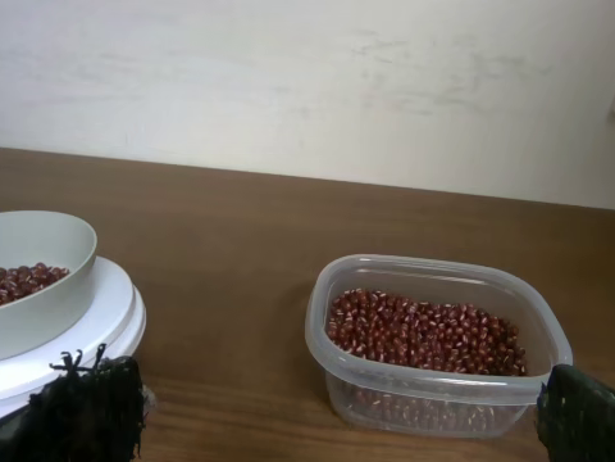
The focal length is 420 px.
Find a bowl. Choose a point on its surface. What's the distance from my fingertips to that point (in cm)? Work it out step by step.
Where the fingertips would meet: pixel (346, 383), depth: about 9.5 cm
Bowl: pixel (390, 397), depth: about 24.1 cm
Ahead = object depth - fingertip depth = 24.1 - 9.5 = 14.6 cm
Right of the fingertips: about 2.5 cm
Down from the fingertips: about 6.2 cm
Total distance = sqrt(ahead^2 + right^2 + down^2) = sqrt(14.6^2 + 2.5^2 + 6.2^2) = 16.1 cm
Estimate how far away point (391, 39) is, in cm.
53.4
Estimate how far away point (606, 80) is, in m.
0.542
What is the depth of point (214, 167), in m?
0.626
